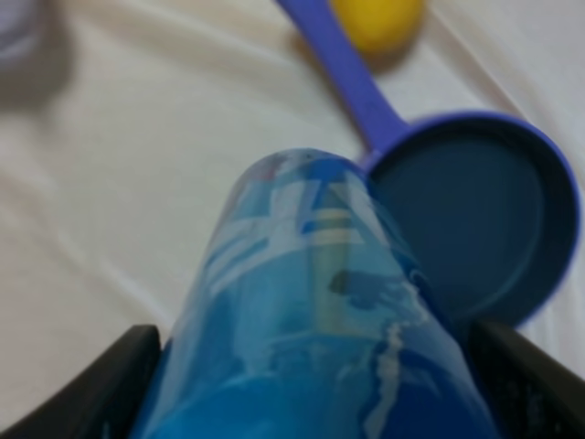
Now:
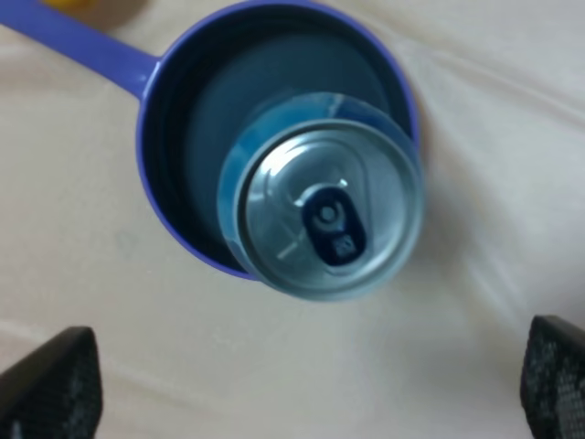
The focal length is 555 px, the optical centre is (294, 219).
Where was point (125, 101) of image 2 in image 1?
[336, 135]
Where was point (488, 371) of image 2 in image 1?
out of view
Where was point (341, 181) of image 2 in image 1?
out of view
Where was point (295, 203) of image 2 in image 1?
out of view
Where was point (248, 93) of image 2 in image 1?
[437, 172]
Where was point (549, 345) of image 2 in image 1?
on the gripper
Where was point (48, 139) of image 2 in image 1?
[256, 139]
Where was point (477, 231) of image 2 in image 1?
[554, 357]
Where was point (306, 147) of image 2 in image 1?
out of view
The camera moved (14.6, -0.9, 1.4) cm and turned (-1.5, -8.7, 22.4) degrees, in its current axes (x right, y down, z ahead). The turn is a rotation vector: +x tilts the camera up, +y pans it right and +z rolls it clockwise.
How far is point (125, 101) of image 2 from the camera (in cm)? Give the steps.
Match in image 1: (336, 135)
Lens distortion: small
Without the rotation = (336, 135) rotated by (1.5, 8.7, -22.4) degrees = (381, 92)
Parallax in x = 381 - 125 = 256 px
Pixels from centre = 381 - 294 = 87 px
Depth = (focal length · move right - pixels from centre · move ahead) / parallax = (555 · 14.6 - 87 · 1.4) / 256 = (8103 - 121.8) / 256 = 7981.2 / 256 = 31.2 cm
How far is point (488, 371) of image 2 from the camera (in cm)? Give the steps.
Match in image 1: out of view, so can't triangulate
Depth by eye ≈ 36.9 cm
